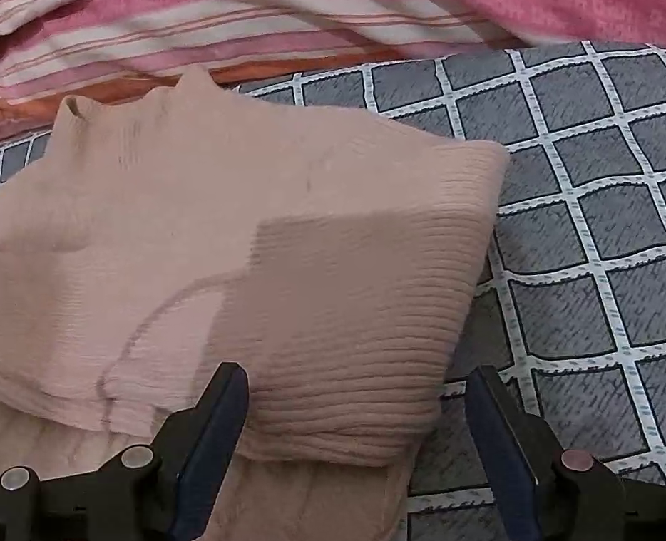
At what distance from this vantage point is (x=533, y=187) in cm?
17.9

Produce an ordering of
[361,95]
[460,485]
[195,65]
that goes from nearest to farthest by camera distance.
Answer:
1. [460,485]
2. [361,95]
3. [195,65]

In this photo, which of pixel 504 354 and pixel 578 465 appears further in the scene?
pixel 504 354

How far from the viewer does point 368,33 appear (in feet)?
0.790

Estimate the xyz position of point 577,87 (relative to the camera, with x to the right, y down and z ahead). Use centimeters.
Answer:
(12.4, -9.3, 18.5)

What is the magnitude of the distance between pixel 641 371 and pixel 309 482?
11.3 cm

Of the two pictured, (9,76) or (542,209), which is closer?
(542,209)

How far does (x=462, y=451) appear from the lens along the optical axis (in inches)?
4.59

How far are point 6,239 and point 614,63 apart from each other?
39.8 centimetres

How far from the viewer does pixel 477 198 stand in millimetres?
151

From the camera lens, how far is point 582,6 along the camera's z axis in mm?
188

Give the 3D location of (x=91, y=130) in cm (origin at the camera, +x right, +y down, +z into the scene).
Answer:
(-17.6, -10.0, 27.2)

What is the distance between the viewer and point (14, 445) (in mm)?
146

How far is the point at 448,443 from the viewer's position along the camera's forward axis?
0.120 m

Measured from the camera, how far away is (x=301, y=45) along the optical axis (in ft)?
0.855

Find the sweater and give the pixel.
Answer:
(220, 232)

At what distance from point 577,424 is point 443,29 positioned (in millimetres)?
222

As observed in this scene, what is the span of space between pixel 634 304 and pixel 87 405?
21.3cm
